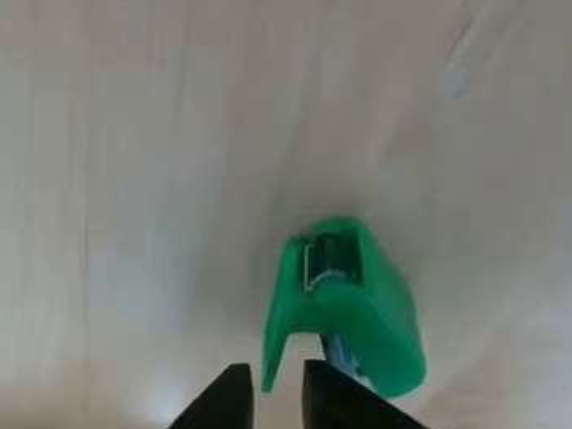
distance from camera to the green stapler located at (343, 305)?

approximately 0.095 metres

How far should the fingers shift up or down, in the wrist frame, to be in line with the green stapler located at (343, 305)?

up 0.020 metres

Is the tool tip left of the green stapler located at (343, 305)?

yep

